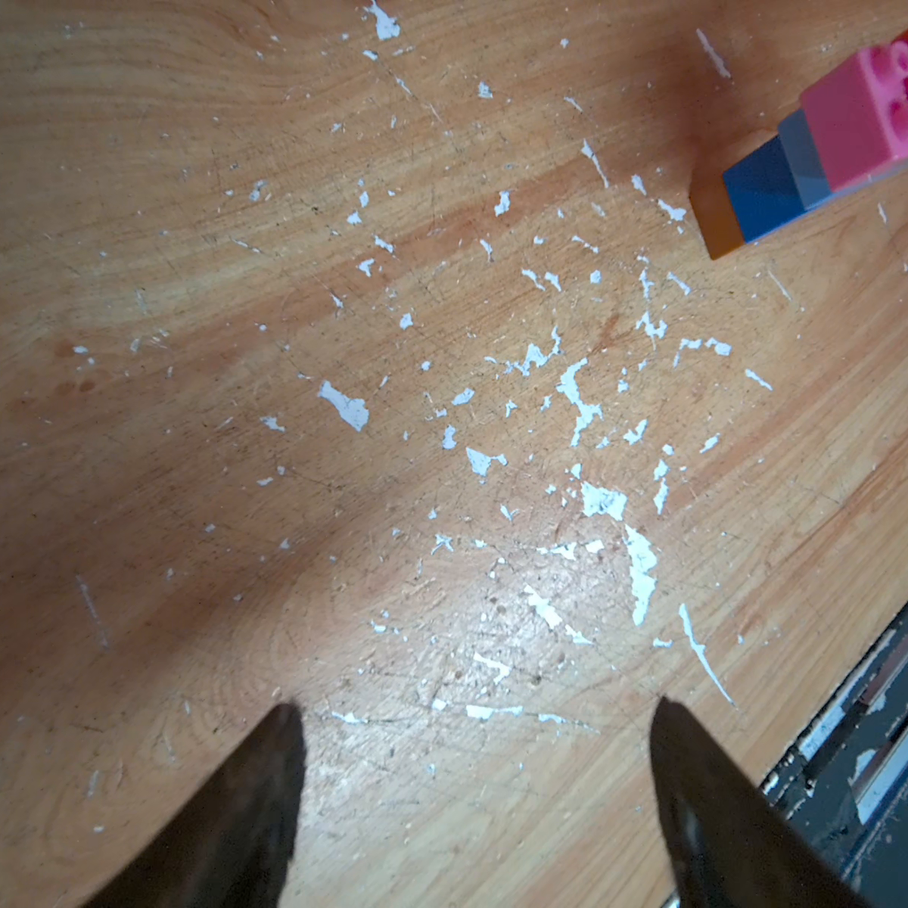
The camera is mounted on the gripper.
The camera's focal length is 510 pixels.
Tell me the gap between the fingertips and the pink brick located at [869, 119].
My estimate: 19.3 cm.

lateral delta fingertips to the blue brick located at [759, 187]
12.2 cm to the right or so.

Left or right: which way must the jaws travel to line up with the brown brick located at [713, 225]?
It's right for the brown brick located at [713, 225].

Looking at the wrist feed, should the fingers be moved up or down to point at the blue brick located at [759, 187]?
In the picture, up.

How far does the hand have to reach forward to get level with the brown brick located at [713, 225]?
It's 19.7 cm.

